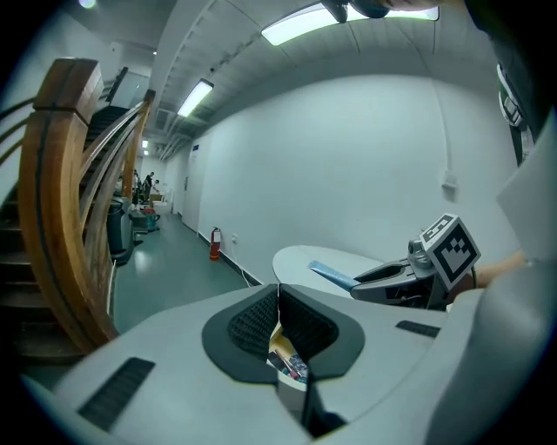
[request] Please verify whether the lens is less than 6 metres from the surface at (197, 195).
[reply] Yep.
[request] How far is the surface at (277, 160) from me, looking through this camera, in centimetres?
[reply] 120.5
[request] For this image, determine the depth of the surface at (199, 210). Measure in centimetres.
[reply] 238.5
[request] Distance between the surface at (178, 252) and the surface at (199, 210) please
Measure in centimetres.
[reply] 94.0
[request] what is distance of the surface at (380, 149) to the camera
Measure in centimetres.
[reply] 67.7
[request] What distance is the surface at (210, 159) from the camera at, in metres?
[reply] 2.145
